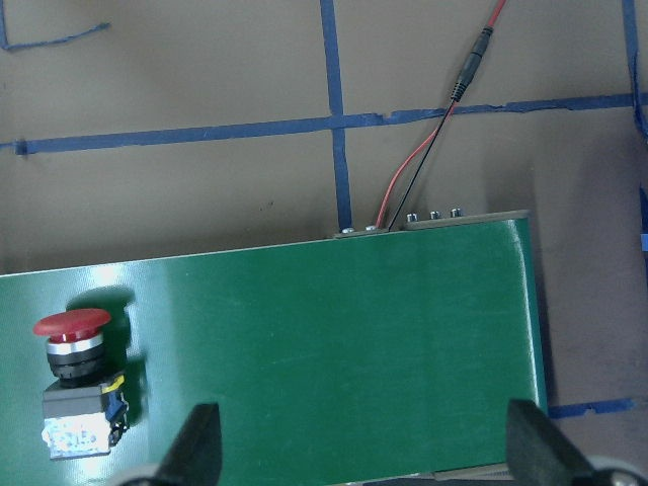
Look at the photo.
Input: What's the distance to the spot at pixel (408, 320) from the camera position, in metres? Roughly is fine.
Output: 0.29 metres
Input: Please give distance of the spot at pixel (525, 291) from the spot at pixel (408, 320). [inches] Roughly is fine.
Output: 3 inches
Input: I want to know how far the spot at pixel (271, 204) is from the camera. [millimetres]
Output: 355 millimetres
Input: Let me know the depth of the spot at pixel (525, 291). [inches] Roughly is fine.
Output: 12 inches
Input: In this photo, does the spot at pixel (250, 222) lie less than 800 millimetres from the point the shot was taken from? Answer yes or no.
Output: yes
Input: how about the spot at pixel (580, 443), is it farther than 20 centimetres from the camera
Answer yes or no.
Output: yes
